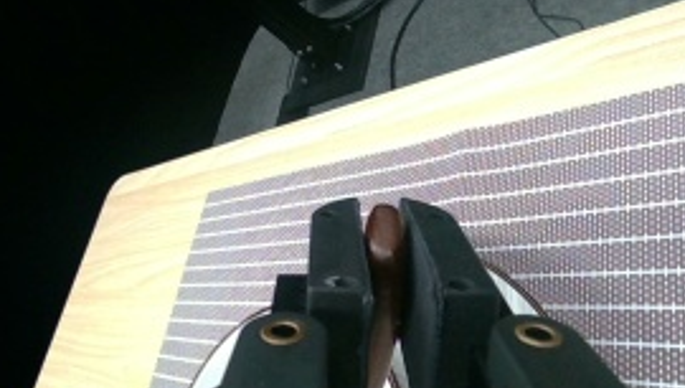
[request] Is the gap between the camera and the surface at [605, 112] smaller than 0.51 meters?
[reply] Yes.
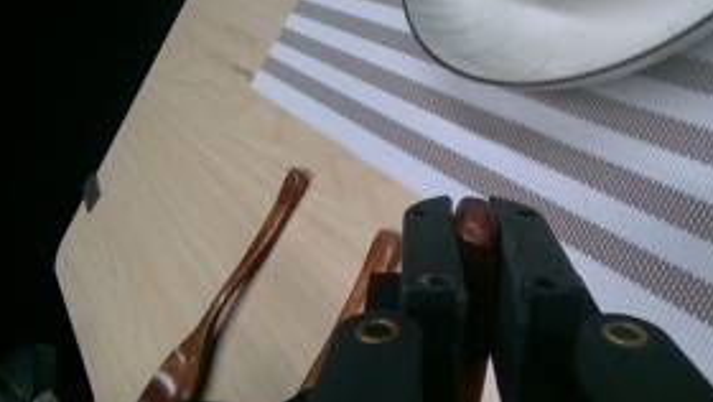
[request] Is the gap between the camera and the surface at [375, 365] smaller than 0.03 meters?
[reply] No.
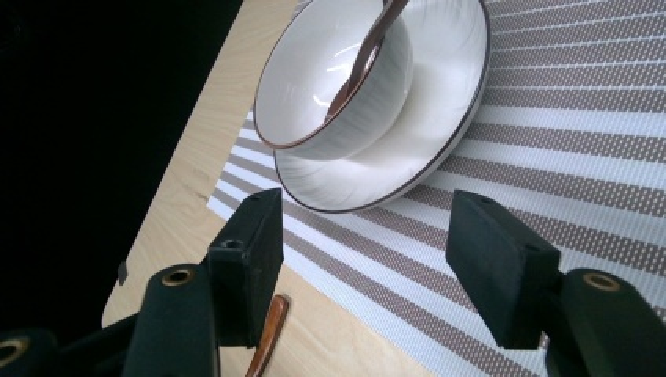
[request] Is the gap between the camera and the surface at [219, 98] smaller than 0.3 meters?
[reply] No.
